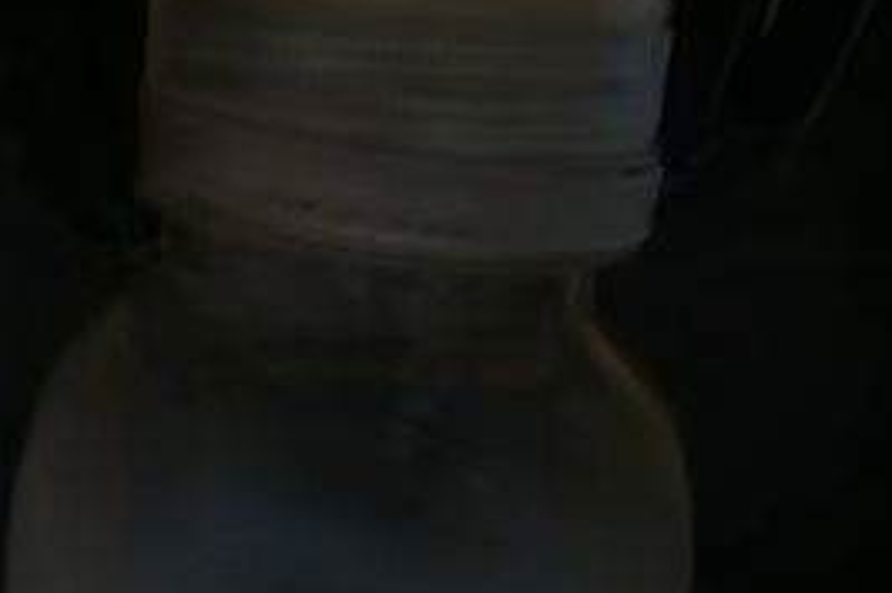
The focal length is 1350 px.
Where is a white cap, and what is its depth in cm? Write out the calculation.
Location: (370, 98)
Edges: (148, 77), (655, 127)
Size in the image = sqrt((655 - 148)^2 + (127 - 77)^2) = 509 px
Physical size ≈ 3.3 cm
Depth = focal length * physical size / size in the image = 1350 * 3.3 / 509 = 8.8 cm
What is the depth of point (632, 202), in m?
0.087
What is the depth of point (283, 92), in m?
0.085
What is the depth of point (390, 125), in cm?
8.4
